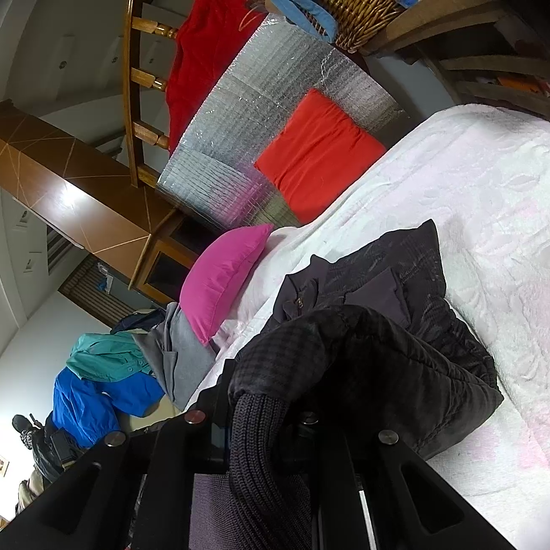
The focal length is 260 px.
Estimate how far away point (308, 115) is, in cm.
68.0
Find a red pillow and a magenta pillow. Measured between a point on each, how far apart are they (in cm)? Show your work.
Red pillow: at (321, 151), depth ≈ 69.0 cm
Magenta pillow: at (211, 287), depth ≈ 71.7 cm
Offset in the image plane ≈ 54.3 cm
Depth offset = 71.7 − 69.0 = 2.7 cm
Straight-line distance = √(offset in the image plane² + depth offset²) = √(54.3² + 2.7²) = 54.4 cm
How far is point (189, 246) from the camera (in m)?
1.104
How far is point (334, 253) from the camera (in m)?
0.522
